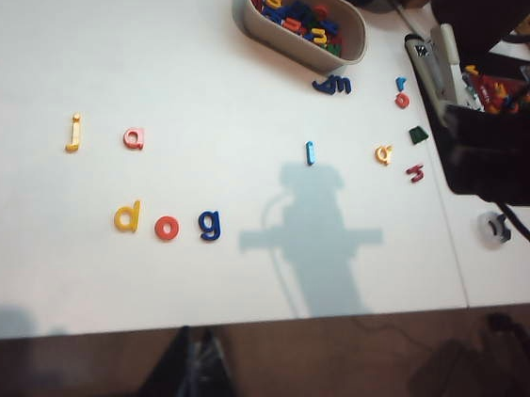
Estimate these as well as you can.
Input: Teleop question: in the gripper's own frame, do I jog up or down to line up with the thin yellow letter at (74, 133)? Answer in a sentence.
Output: For pointing at the thin yellow letter at (74, 133), the required vertical shift in gripper coordinates is down.
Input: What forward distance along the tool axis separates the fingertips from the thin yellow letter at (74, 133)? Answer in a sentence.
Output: In the pointing direction, the distance still to close between the jaws and the thin yellow letter at (74, 133) is 339 millimetres.
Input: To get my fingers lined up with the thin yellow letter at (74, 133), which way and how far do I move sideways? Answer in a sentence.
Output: With respect to the gripper tips, the lateral displacement of the thin yellow letter at (74, 133) is 160 millimetres to the left.
